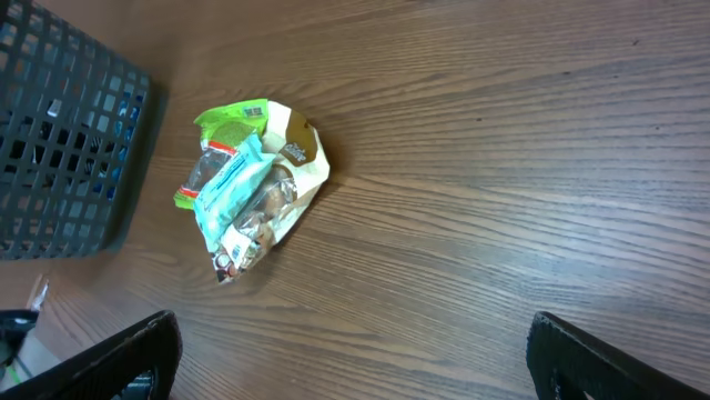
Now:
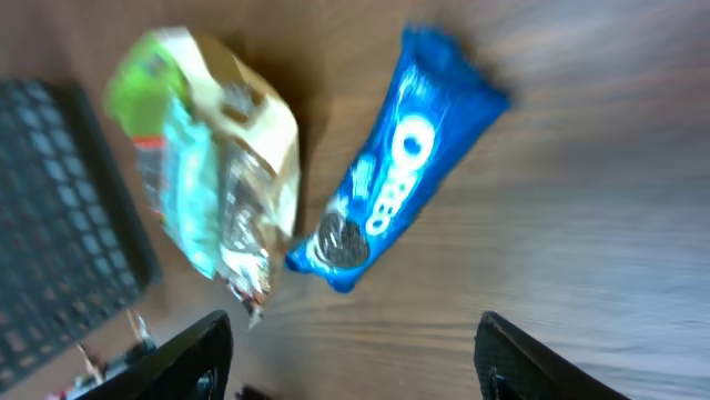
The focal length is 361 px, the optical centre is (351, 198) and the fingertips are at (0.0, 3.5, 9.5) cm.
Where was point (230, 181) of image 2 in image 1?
[263, 190]
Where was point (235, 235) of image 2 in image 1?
[246, 224]
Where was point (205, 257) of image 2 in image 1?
[217, 228]
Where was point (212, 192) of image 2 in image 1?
[250, 191]
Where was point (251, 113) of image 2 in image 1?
[301, 161]
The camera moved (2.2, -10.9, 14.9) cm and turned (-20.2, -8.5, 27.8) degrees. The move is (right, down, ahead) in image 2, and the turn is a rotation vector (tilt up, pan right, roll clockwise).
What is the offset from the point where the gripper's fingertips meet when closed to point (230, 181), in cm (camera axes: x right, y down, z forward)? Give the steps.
In image 1: (263, 190)
Lens distortion: small
Without the rotation = (263, 190) rotated by (20.2, 8.5, -27.8) degrees = (289, 95)
Shift in y = 95 − 181 = -86 px
Pixels from centre = 95 − 198 = -103 px
Depth = (focal length × move down − pixels from centre × move ahead) ÷ shift = (361 × (-10.9) − (-103) × 14.9) ÷ (-86) = (-3934.9 − (-1534.7)) ÷ (-86) = -2400.2 ÷ (-86) = 27.9 cm
Right of the camera = (x − centre x) × depth ÷ focal length = (230 − 351) × 27.9 ÷ 361 = -9.4 cm
Down from the camera = (y − centre y) × depth ÷ focal length = (181 − 198) × 27.9 ÷ 361 = -1.3 cm
Offset = (right, down, depth) − fingertips = (-9.4, -1.3, 27.9) − (0.0, 3.5, 9.5) = (-9.4, -4.8, 18.4) cm
Would closing now pinch that exact spot? no
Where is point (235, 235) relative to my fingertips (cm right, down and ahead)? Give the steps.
In image 1: (246, 224)
Lens distortion: small
Without the rotation = (246, 224) rotated by (20.2, 8.5, -27.8) degrees = (293, 134)
Shift in y = 134 − 235 = -101 px
Pixels from centre = 134 − 198 = -64 px
Depth = (focal length × move down − pixels from centre × move ahead) ÷ shift = (361 × (-10.9) − (-64) × 14.9) ÷ (-101) = (-3934.9 − (-953.6)) ÷ (-101) = -2981.3 ÷ (-101) = 29.5 cm
Right of the camera = (x − centre x) × depth ÷ focal length = (235 − 351) × 29.5 ÷ 361 = -9.5 cm
Down from the camera = (y − centre y) × depth ÷ focal length = (235 − 198) × 29.5 ÷ 361 = 3.0 cm
Offset = (right, down, depth) − fingertips = (-9.5, 3.0, 29.5) − (0.0, 3.5, 9.5) = (-9.5, -0.5, 20.0) cm
Would closing now pinch that exact spot? no
